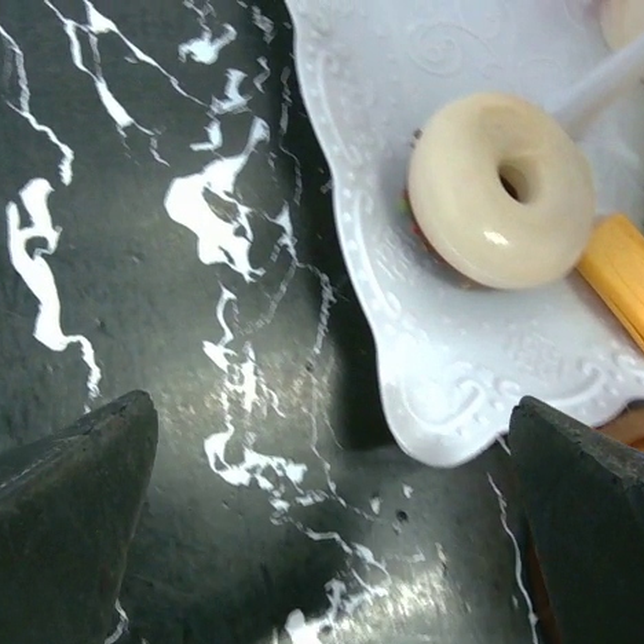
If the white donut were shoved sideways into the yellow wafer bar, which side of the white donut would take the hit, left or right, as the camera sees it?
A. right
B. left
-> A
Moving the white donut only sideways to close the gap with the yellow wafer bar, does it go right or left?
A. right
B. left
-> A
